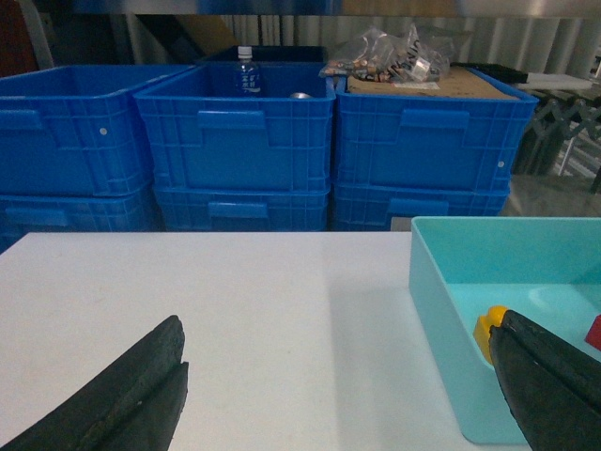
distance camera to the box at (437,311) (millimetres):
381
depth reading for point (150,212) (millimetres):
689
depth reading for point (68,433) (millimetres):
63
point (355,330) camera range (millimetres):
443
